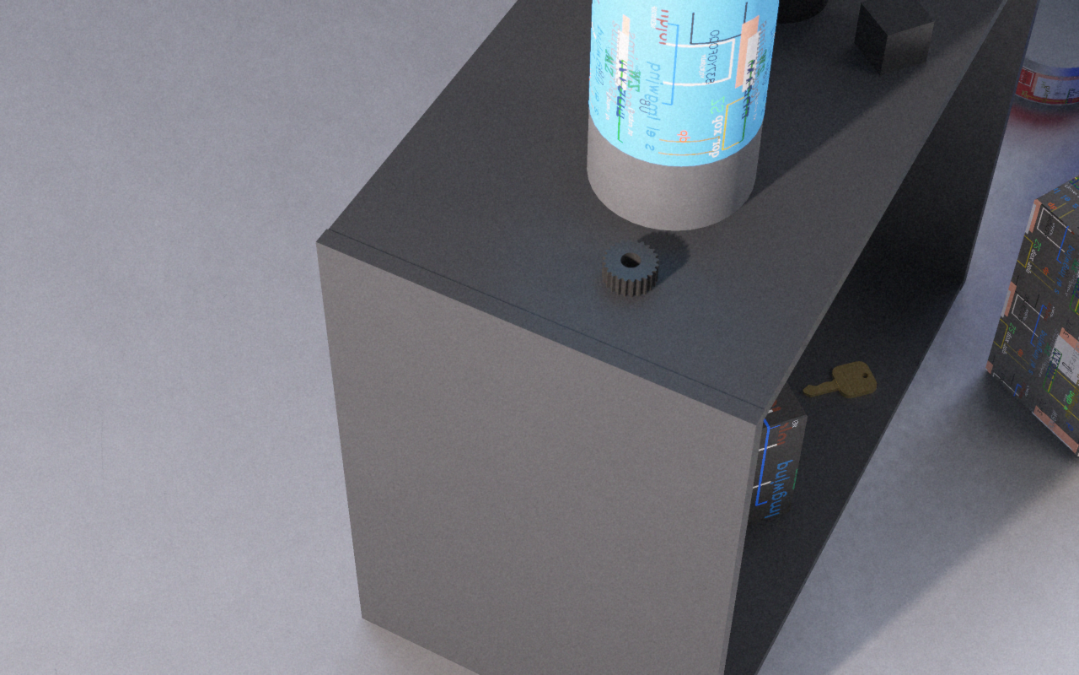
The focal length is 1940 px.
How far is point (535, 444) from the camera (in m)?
0.87
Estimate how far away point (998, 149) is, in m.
1.14
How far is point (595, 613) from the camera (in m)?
0.95
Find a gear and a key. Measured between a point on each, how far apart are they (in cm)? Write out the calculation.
Gear: at (630, 268), depth ~ 82.1 cm
Key: at (846, 381), depth ~ 117.5 cm
Offset across the image ~ 15.8 cm
Depth offset = 117.5 - 82.1 = 35.4 cm
Distance = sqrt(offset across the image**2 + depth offset**2) = sqrt(15.8**2 + 35.4**2) = 38.8 cm
